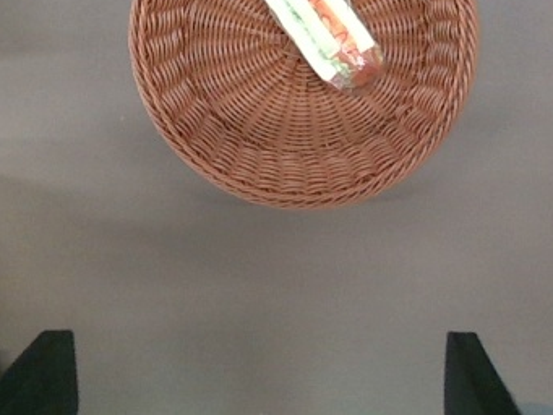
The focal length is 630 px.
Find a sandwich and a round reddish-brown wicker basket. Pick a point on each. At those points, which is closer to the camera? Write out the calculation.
Sandwich: pixel (312, 7), depth: about 47.7 cm
Round reddish-brown wicker basket: pixel (195, 67), depth: about 57.9 cm
Comparison: 47.7 < 57.9
Closer: sandwich
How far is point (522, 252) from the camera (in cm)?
63.4
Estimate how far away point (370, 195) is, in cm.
56.2
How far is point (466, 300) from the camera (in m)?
0.649
